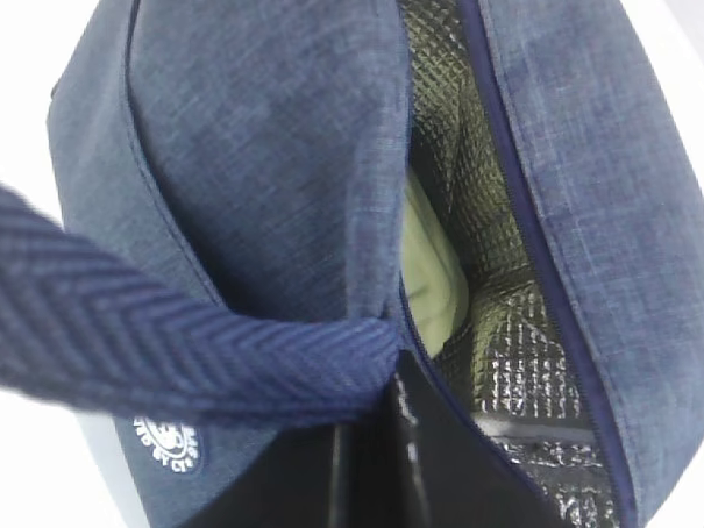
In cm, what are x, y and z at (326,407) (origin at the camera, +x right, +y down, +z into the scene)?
(-0.4, 2.1, 8.6)

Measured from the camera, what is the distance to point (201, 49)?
0.11 m

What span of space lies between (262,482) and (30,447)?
225 millimetres

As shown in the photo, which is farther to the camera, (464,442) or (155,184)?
(155,184)

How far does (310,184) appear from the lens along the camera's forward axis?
0.11 meters

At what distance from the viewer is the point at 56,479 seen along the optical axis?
25.7 cm

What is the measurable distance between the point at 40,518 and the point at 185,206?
20.1cm

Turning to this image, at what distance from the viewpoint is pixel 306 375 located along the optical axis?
0.274ft

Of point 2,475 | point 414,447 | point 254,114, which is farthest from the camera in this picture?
point 2,475

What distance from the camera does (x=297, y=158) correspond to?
0.358 ft

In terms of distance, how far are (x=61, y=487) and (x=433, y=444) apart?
0.23 meters

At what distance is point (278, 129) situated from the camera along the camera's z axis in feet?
0.36

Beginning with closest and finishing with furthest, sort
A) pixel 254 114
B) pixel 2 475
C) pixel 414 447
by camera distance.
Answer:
pixel 414 447
pixel 254 114
pixel 2 475

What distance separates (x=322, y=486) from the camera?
0.08m

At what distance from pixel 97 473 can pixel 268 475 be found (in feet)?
0.73

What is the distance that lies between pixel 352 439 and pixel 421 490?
18 mm

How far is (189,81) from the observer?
0.12 meters

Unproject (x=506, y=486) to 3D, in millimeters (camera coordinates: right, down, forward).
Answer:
(20, 29, 77)

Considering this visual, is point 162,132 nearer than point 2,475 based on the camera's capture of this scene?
Yes

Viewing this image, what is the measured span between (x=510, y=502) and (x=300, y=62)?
0.08 meters

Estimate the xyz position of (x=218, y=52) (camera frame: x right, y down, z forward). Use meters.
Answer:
(-0.026, -0.042, 0.112)

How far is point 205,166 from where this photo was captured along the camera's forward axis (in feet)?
0.39
